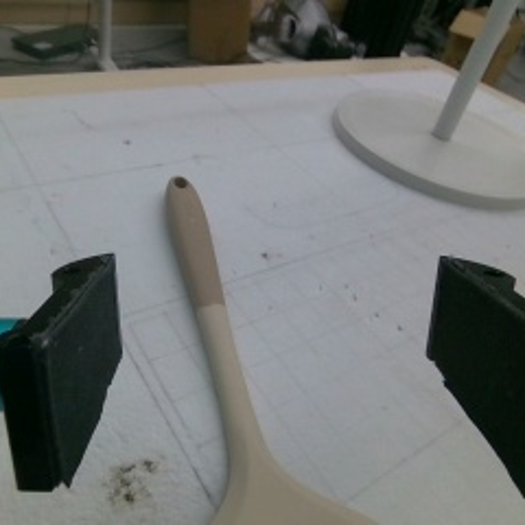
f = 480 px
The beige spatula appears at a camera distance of 187 millimeters.
